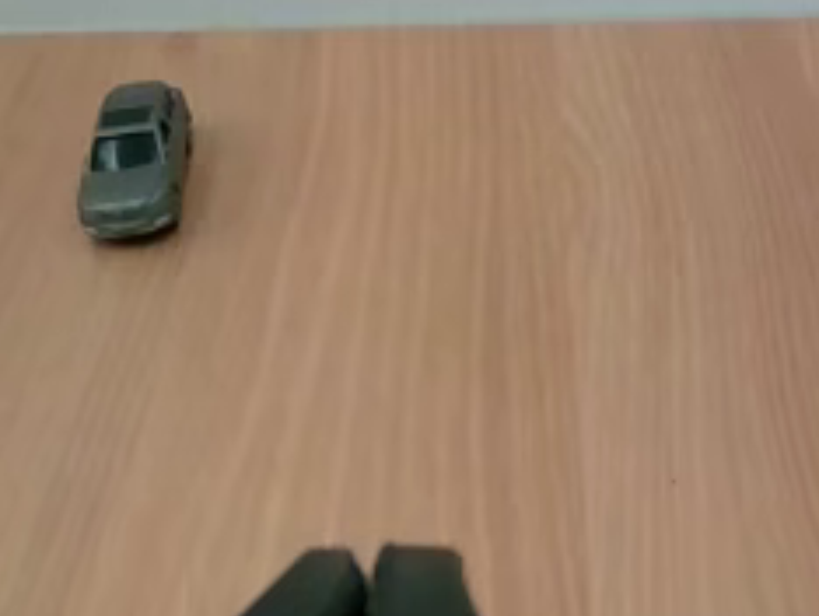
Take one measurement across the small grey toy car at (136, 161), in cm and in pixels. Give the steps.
Physical span ≈ 2.8 cm
Endpoints: (88, 154), (188, 169)
Span in the image = sqrt((188 - 88)^2 + (169 - 154)^2) = 101 px
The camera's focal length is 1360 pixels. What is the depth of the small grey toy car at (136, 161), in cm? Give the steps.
Distance from the camera = focal length * physical span / span in the image = 1360 * 2.8 / 101 = 37.7 cm
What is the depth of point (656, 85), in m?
0.450
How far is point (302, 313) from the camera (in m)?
0.353
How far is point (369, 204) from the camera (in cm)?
39.4
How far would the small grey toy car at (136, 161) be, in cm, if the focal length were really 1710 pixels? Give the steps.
Distance from the camera = focal length * physical span / span in the image = 1710 * 2.8 / 101 = 47.4 cm
